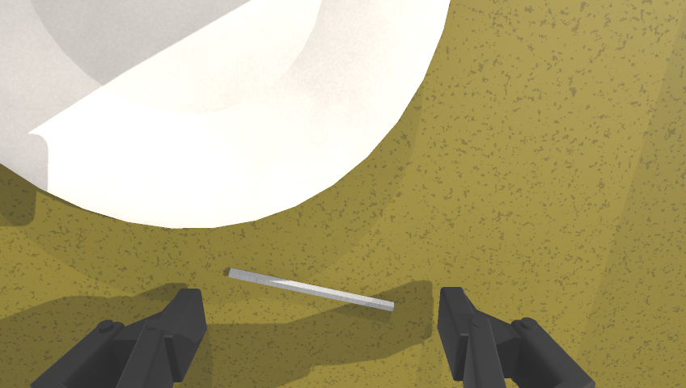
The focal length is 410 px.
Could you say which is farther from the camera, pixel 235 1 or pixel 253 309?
pixel 253 309

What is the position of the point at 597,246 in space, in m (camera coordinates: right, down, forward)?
(0.095, 0.020, 0.154)

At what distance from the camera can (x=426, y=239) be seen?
15.2 cm

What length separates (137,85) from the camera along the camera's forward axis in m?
0.129

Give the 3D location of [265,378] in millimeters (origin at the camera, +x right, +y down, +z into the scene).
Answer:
(-33, 78, 175)

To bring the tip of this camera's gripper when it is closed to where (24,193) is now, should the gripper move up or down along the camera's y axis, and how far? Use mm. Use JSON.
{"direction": "up", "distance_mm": 43}

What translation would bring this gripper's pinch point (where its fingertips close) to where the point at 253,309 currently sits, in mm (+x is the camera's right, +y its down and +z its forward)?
(-27, 3, 11)

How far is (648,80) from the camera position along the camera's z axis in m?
0.133

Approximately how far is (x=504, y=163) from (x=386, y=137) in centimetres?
4.2

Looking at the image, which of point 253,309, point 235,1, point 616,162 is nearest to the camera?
point 235,1

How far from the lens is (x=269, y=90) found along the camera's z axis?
12.9 centimetres

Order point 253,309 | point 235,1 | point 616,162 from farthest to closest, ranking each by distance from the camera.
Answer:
1. point 253,309
2. point 616,162
3. point 235,1

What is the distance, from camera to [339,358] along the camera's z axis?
0.561 feet

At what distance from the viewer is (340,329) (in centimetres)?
16.6

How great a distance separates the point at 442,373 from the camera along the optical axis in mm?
174

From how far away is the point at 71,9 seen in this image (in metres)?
0.121

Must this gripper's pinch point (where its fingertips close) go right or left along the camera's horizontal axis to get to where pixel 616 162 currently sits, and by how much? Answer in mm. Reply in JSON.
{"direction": "right", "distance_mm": 103}

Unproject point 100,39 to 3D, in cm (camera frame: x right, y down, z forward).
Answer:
(-7.3, -4.7, 12.4)

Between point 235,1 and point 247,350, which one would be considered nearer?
point 235,1

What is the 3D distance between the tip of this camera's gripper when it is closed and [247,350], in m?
0.042

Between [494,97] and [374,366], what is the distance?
11.7 centimetres

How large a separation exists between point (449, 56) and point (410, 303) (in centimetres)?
9.3

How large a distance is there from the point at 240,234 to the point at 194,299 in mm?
27

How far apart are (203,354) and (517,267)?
0.428 ft

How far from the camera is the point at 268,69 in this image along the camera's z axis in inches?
5.02

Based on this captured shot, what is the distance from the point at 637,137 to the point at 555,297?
66mm
